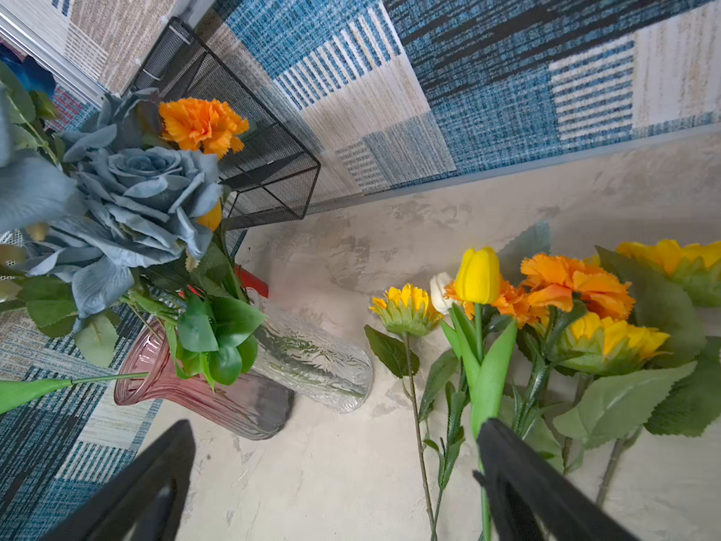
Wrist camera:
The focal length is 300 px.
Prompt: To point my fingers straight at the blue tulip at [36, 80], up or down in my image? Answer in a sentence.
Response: Move the hand up.

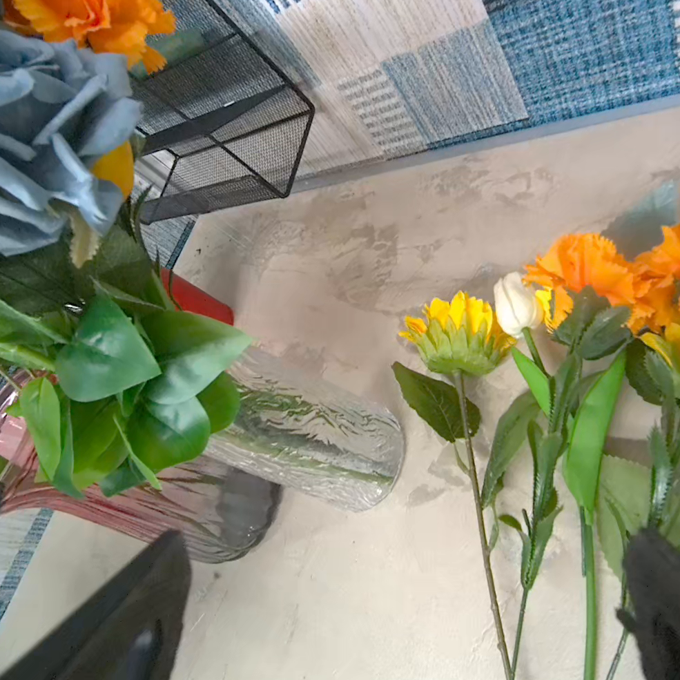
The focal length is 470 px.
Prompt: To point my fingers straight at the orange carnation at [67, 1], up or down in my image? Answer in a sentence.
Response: Move the hand up.

